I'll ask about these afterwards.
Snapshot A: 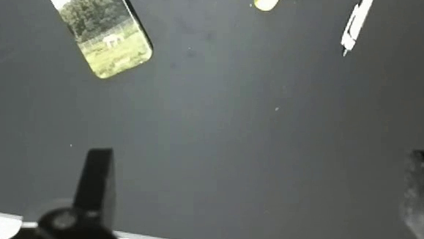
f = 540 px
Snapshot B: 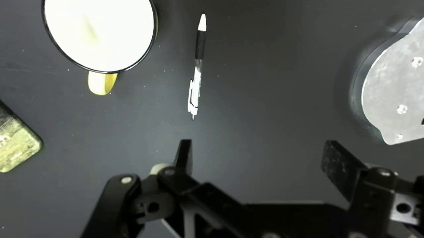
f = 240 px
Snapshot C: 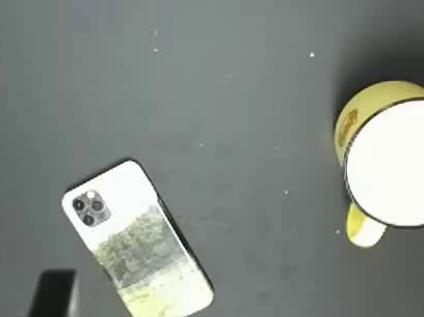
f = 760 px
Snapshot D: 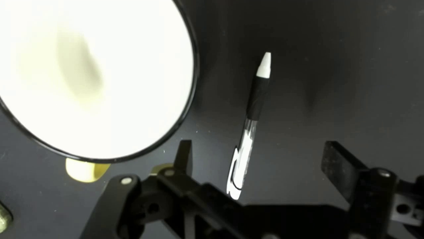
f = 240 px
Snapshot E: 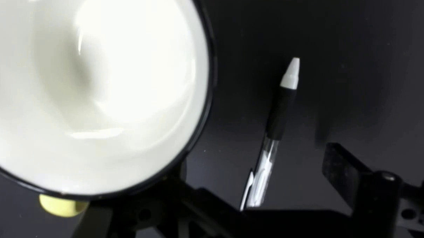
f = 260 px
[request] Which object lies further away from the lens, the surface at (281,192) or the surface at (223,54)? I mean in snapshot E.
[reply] the surface at (281,192)
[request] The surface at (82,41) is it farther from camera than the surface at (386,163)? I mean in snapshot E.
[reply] no
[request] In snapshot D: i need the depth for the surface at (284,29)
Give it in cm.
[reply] 18.8 centimeters
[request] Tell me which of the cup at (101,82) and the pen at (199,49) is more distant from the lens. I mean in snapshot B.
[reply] the pen
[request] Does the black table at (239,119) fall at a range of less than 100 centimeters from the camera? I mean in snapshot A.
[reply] yes
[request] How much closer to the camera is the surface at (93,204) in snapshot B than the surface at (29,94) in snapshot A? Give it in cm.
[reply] 24.8 centimeters
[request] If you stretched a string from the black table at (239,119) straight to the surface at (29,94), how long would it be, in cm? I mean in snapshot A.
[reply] 25.6 centimeters
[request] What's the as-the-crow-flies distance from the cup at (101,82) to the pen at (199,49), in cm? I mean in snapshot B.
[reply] 12.9 centimeters
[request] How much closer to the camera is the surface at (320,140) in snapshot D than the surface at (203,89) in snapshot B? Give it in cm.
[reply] 12.2 centimeters
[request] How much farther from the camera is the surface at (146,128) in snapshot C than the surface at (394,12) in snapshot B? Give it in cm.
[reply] 28.6 centimeters
